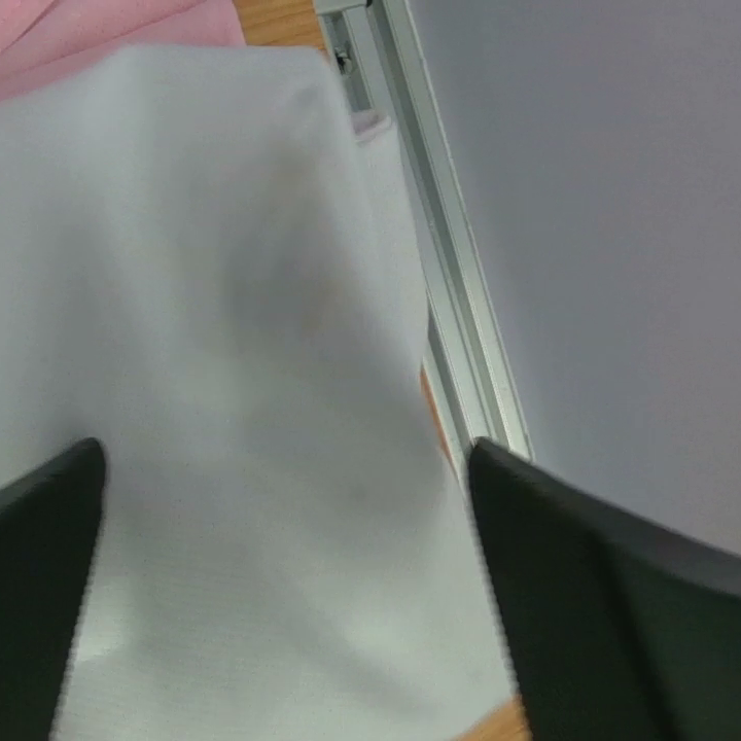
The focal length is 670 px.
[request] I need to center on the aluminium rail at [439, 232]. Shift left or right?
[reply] Right, no doubt.
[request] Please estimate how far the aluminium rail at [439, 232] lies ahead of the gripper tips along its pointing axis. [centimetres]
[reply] Around 13.8 centimetres forward.
